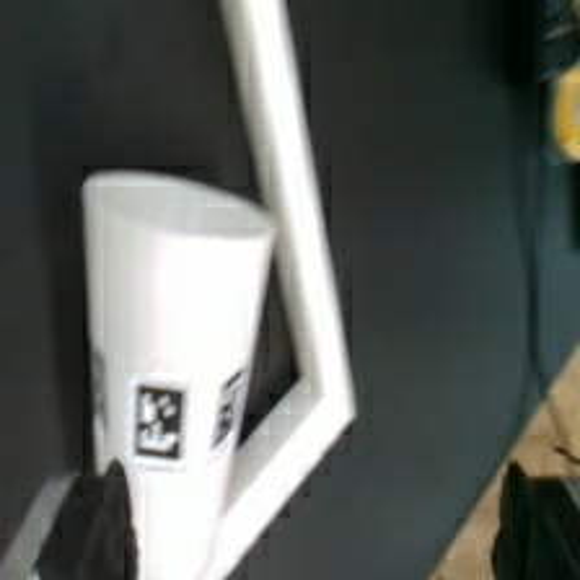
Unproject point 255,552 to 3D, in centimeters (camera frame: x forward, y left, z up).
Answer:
(28.9, 2.8, -10.6)

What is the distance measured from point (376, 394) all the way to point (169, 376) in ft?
0.653

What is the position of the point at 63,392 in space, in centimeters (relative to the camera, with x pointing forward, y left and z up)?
(22.3, 12.5, -3.3)

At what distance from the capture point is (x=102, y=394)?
0.614 ft

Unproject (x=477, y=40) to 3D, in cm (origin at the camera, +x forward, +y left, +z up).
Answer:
(35.0, -15.6, 11.8)

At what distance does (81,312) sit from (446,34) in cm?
29.0

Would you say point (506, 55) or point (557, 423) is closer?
point (506, 55)

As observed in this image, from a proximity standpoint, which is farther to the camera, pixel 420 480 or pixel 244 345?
pixel 420 480

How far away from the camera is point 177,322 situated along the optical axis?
0.563 feet

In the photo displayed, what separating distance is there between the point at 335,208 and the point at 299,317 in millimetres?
57

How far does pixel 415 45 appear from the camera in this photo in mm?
318

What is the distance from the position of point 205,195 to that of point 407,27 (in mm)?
179

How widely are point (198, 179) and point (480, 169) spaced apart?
25.5 centimetres

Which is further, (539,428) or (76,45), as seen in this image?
(539,428)

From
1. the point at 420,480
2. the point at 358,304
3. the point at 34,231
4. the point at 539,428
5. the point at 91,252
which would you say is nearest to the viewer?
the point at 91,252

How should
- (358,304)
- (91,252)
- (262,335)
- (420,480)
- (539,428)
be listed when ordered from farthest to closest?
(539,428) > (420,480) > (358,304) > (262,335) > (91,252)

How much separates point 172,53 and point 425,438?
0.273 meters

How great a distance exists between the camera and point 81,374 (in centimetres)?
22.6

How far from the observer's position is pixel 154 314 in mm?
170

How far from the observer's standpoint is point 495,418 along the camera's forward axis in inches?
16.15

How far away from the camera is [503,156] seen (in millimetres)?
380

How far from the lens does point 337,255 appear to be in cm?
30.1

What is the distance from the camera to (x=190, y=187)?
0.237 m
